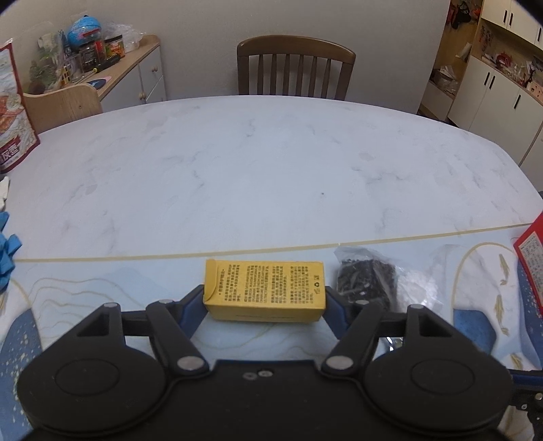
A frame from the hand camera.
Prompt: Give me the depth of the surface at [409, 331].
Response: Looking through the camera, the surface at [409, 331] is about 0.07 metres away.

Prompt: Could you tell me how far apart the surface at [284, 337] and the surface at [61, 328] really are?
Response: The distance separating the surface at [284, 337] and the surface at [61, 328] is roughly 0.19 metres.

Prompt: The surface at [238, 184] or the surface at [61, 328]: which one is farther away from the camera?
Response: Between the surface at [238, 184] and the surface at [61, 328], the one lying at greater depth is the surface at [238, 184].

Prompt: From the camera's point of view, is the surface at [445, 281] or the surface at [284, 337] farther away?
Response: As for the surface at [284, 337] and the surface at [445, 281], the farther away is the surface at [445, 281].

Prompt: Range to the surface at [315, 350]?
Response: The surface at [315, 350] lies at roughly 0.16 metres from the camera.

Prompt: what depth is the surface at [341, 273] at
Response: Measured from the camera, the surface at [341, 273] is 0.18 metres away.

